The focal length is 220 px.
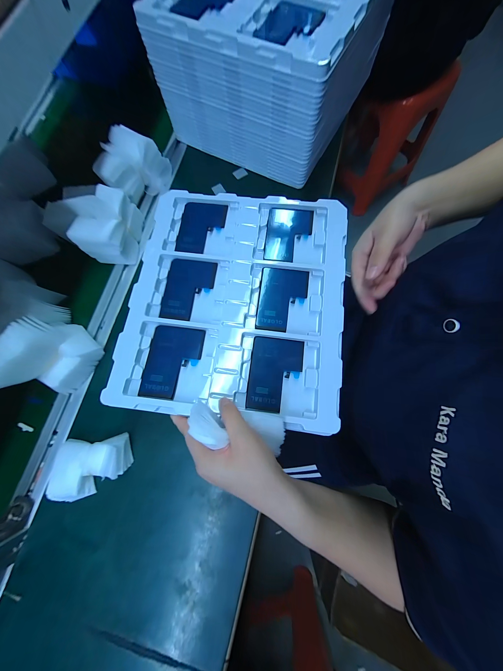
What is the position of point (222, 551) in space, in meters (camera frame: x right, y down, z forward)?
(-0.037, 0.281, 0.284)

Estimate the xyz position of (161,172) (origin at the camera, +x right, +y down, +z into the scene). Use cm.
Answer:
(-16.5, -29.9, 40.1)

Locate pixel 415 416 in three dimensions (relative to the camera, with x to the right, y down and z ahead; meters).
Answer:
(0.140, 0.069, 0.187)

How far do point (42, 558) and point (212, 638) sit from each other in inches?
9.64

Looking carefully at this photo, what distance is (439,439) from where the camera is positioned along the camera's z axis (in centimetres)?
16.2

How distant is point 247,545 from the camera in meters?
0.287

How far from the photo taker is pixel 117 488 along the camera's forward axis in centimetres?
30.6

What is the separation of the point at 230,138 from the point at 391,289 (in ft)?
1.220

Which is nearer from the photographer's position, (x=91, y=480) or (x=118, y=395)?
(x=118, y=395)

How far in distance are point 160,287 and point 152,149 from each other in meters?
0.252

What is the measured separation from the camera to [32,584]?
0.287 metres

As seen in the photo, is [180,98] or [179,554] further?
[180,98]

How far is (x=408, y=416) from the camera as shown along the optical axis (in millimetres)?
194

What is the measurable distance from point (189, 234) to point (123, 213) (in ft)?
0.394

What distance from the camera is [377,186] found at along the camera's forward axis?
43.36 inches

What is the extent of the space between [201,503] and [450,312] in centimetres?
35.8

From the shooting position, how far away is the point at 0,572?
10.83 inches

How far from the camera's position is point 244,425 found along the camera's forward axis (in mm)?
227

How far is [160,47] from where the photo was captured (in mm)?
313

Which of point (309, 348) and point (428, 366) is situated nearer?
point (428, 366)

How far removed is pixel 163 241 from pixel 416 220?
0.334 metres

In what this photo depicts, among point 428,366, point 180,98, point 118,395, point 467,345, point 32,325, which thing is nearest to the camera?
point 467,345

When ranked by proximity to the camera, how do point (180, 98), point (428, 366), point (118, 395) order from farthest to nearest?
point (180, 98)
point (118, 395)
point (428, 366)
